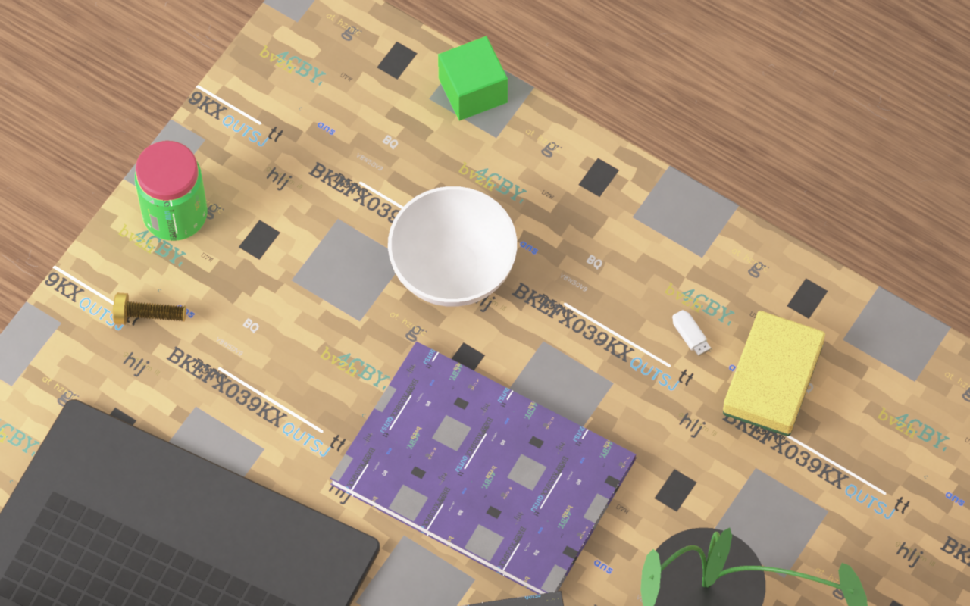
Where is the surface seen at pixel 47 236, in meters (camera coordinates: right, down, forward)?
(-0.536, -0.081, 4.249)

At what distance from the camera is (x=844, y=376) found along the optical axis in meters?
3.284

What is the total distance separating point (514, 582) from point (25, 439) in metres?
0.481

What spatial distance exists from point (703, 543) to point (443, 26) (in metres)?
1.407

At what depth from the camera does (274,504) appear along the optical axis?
321.8cm

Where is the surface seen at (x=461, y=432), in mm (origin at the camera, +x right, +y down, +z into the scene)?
(-22, 121, 3245)

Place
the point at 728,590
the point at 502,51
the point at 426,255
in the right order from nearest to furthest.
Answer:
the point at 728,590, the point at 426,255, the point at 502,51

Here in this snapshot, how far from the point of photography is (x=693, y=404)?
3.272 m

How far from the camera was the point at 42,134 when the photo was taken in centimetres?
430.9

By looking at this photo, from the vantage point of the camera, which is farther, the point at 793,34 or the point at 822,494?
the point at 793,34

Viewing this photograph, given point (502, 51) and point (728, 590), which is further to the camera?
point (502, 51)

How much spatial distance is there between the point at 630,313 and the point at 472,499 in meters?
0.248

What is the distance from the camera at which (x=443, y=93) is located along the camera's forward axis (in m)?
3.416

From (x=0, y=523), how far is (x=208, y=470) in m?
0.198

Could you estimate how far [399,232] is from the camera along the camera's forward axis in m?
3.316

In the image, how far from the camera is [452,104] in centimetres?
340.4

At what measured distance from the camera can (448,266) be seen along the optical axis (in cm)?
333.1

